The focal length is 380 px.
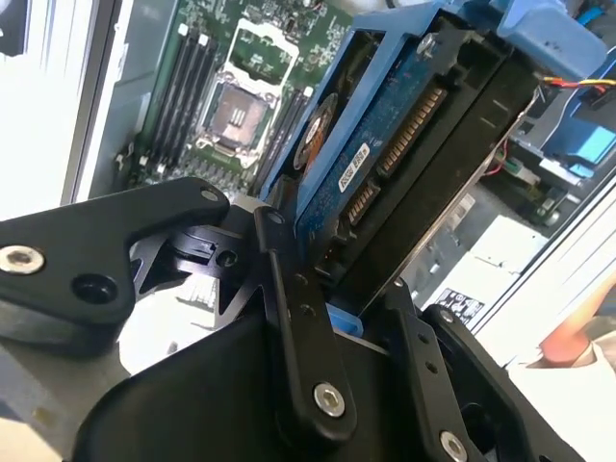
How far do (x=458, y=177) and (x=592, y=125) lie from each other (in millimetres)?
309

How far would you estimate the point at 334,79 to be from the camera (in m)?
0.17

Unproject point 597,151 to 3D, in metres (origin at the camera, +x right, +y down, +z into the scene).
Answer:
(0.247, -0.066, 0.320)

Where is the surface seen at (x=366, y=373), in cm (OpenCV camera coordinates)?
(1.4, 3.3, 8.7)

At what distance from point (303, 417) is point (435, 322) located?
68 millimetres

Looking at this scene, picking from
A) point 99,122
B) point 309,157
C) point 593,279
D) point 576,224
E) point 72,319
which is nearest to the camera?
point 72,319

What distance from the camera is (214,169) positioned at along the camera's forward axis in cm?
46.2

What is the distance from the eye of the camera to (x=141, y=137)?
444 millimetres

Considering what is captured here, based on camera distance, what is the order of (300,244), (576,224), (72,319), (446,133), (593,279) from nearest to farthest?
(72,319)
(446,133)
(300,244)
(576,224)
(593,279)

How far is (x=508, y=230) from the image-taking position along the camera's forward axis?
347 mm

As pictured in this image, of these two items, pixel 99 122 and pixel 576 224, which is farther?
pixel 576 224

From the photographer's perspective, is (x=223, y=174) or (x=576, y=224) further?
(x=223, y=174)

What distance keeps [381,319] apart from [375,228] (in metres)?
0.03

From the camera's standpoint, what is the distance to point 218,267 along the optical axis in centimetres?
10.9

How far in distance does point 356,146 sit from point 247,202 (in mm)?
40

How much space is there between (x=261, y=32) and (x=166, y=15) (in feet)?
0.31

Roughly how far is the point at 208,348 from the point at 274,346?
0.51 inches

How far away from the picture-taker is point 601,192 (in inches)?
13.00

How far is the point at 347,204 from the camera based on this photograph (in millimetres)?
108

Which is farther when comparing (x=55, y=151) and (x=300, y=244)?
(x=55, y=151)

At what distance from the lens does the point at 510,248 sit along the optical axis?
14.03 inches

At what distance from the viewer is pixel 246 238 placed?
0.11 meters

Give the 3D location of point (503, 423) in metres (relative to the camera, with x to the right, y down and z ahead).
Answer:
(0.046, 0.045, 0.088)
